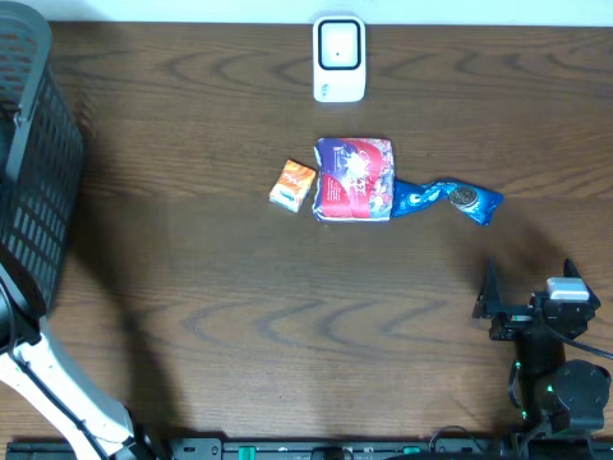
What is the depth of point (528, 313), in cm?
69.8
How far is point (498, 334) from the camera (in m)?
0.728
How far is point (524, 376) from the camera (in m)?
0.696
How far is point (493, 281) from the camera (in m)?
0.729
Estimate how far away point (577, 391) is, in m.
0.594
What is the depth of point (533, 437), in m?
0.657
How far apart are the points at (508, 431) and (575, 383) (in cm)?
15.6
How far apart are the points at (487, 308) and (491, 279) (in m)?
0.045
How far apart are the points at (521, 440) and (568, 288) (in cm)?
21.4
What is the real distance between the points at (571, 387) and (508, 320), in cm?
11.7
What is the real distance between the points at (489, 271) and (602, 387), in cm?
19.5
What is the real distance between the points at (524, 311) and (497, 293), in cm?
3.7
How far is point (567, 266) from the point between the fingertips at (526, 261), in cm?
5.0
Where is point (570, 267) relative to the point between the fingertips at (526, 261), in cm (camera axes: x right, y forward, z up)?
4.8, -2.0, -0.7
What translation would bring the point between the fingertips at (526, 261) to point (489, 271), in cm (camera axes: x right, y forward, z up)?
-5.6, -2.2, -1.2
